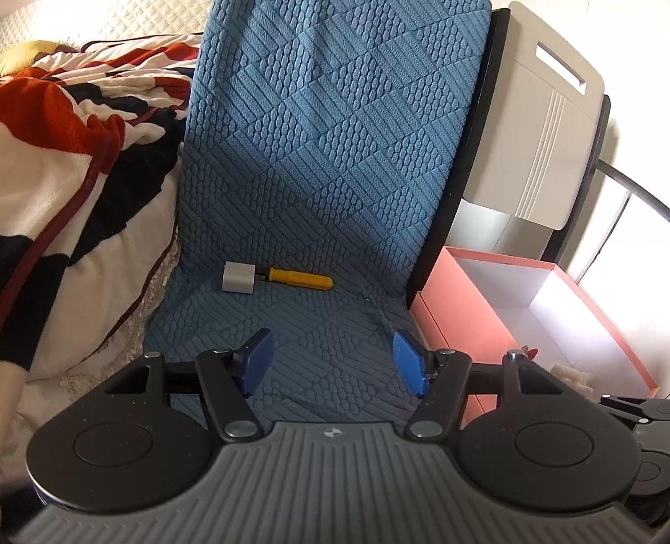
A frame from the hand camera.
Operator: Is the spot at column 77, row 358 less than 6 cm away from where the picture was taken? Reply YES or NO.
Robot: NO
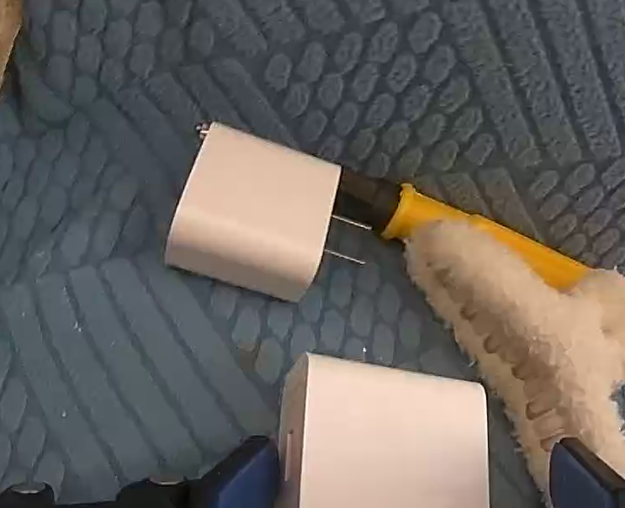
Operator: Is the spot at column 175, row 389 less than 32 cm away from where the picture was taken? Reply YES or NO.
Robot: YES
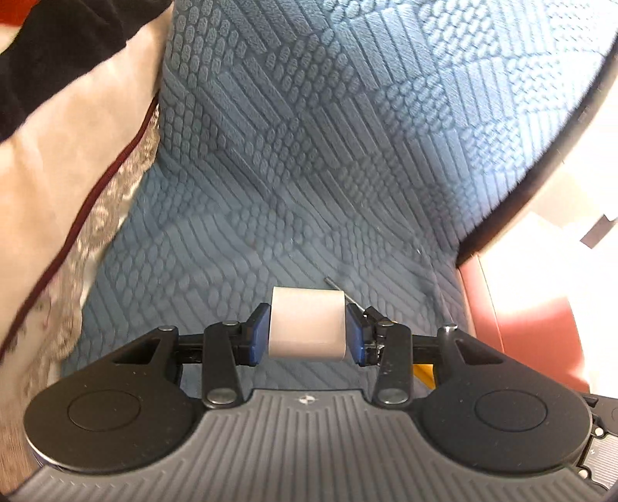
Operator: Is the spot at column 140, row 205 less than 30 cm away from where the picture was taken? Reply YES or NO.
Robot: YES
